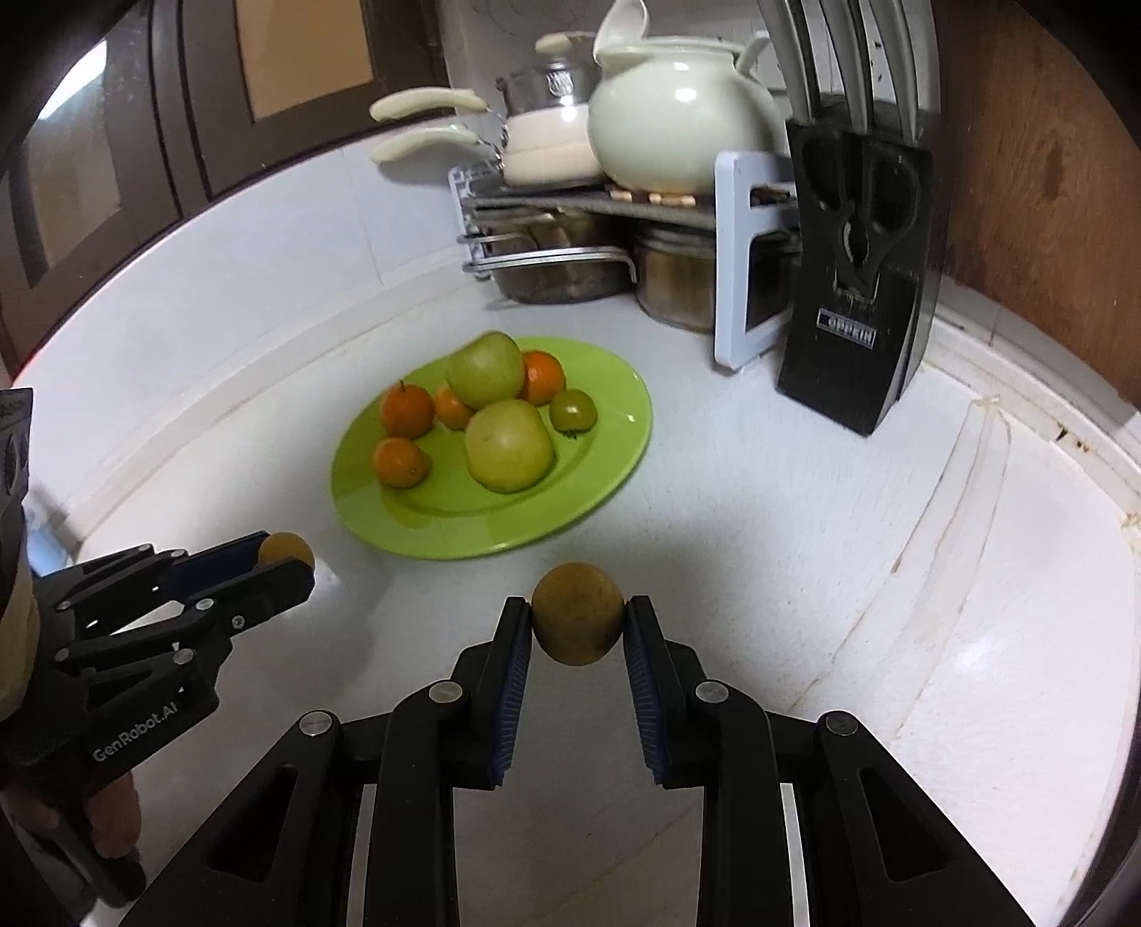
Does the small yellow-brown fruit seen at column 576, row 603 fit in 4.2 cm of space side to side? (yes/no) yes
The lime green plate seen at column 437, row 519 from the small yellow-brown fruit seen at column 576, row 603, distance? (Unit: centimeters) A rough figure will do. 15 cm
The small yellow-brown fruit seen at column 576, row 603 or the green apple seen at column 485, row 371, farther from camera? the green apple
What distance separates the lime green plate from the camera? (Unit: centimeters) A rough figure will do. 24 cm
